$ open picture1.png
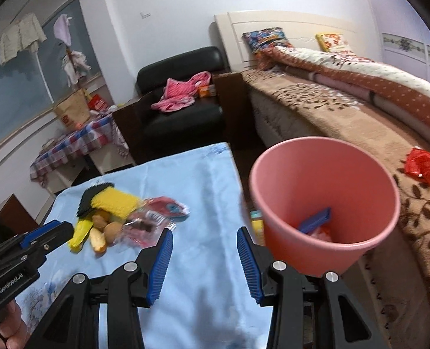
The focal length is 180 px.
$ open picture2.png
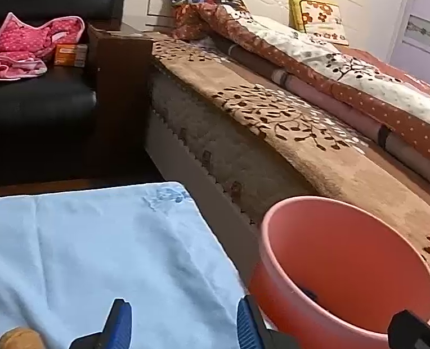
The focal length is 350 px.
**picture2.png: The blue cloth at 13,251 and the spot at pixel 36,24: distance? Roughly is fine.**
Around 1348mm, point to point.

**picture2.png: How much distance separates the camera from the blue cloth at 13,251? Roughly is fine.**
It's about 280mm away.

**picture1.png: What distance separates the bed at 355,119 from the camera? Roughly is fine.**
About 349mm from the camera.

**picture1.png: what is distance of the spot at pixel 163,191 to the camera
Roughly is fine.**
Roughly 319mm from the viewpoint.

